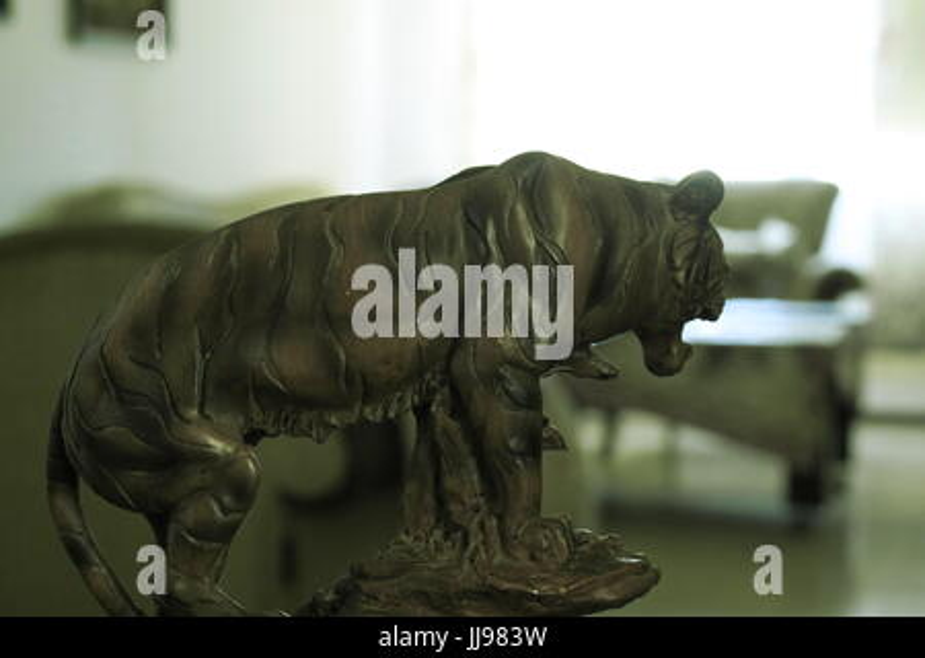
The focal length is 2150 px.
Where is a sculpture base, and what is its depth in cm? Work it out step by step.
Position in the image: (488, 585)
Edges: (299, 613), (656, 572)
Size in the image = √((656 − 299)² + (613 − 572)²) = 359 px
Physical size ≈ 19.2 cm
Distance from the camera = focal length × physical size ÷ size in the image = 2150 × 19.2 ÷ 359 = 115.0 cm
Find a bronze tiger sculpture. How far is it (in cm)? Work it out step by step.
Position in the image: (319, 375)
Edges: (48, 480), (720, 258)
Size in the image = √((720 − 48)² + (480 − 258)²) = 708 px
Physical size ≈ 37.3 cm
Distance from the camera = focal length × physical size ÷ size in the image = 2150 × 37.3 ÷ 708 = 113.3 cm
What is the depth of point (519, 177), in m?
1.14
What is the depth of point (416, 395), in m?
1.14
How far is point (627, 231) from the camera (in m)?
1.15
